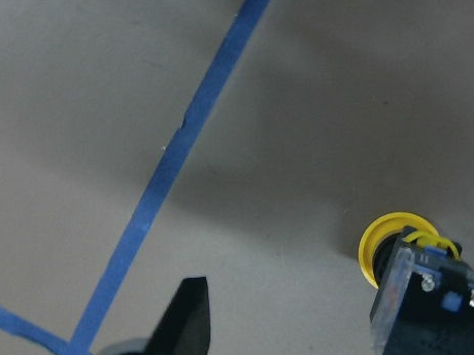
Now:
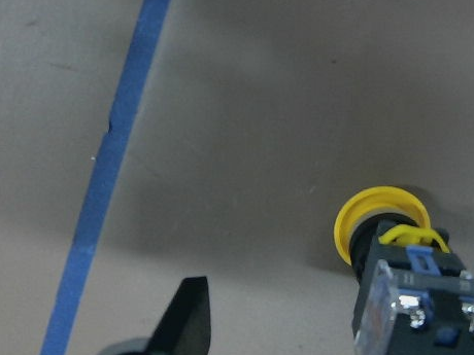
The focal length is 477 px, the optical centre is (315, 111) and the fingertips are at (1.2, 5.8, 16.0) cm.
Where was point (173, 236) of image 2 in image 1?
[220, 227]
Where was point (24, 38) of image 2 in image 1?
[126, 34]
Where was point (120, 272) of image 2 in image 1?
[169, 247]
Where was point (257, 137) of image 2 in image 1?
[307, 155]
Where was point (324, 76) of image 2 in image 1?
[375, 114]
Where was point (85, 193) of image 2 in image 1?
[150, 177]
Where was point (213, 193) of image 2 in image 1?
[261, 197]
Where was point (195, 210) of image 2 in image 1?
[243, 208]
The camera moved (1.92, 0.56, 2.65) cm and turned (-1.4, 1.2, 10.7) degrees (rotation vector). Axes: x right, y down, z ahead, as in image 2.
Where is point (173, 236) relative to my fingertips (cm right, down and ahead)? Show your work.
Match in image 1: (220, 227)
Lens distortion: small
Corrected for the turn = (220, 227) rotated by (1.4, -1.2, -10.7) degrees = (232, 232)
Shift in x = 232 − 173 = 59 px
Pixels from centre = 232 − 315 = -83 px
Depth = (focal length × move right − pixels from centre × move ahead) / shift = (477 × 1.92 − (-83) × 2.65) / 59 = (915.84 − (-219.95)) / 59 = 1135.79 / 59 = 19.3 cm
Right of the camera = (x − centre x) × depth / focal length = (173 − 315) × 19.3 / 477 = -5.7 cm
Down from the camera = (y − centre y) × depth / focal length = (236 − 111) × 19.3 / 477 = 5.1 cm
Offset = (right, down, depth) − fingertips = (-5.7, 5.1, 19.3) − (1.2, 5.8, 16.0) = (-6.9, -0.7, 3.3) cm
Between the fingers? no
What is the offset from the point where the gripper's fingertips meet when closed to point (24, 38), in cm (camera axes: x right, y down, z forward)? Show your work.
Match in image 1: (126, 34)
Lens distortion: small
Corrected for the turn = (126, 34) rotated by (1.4, -1.2, -10.7) degrees = (101, 59)
Shift in x = 101 − 24 = 77 px
Pixels from centre = 101 − 315 = -214 px
Depth = (focal length × move right − pixels from centre × move ahead) / shift = (477 × 1.92 − (-214) × 2.65) / 77 = (915.84 − (-567.1)) / 77 = 1482.94 / 77 = 19.3 cm
Right of the camera = (x − centre x) × depth / focal length = (24 − 315) × 19.3 / 477 = -11.8 cm
Down from the camera = (y − centre y) × depth / focal length = (38 − 111) × 19.3 / 477 = -3.0 cm
Offset = (right, down, depth) − fingertips = (-11.8, -3.0, 19.3) − (1.2, 5.8, 16.0) = (-13.0, -8.8, 3.3) cm
Between the fingers? no
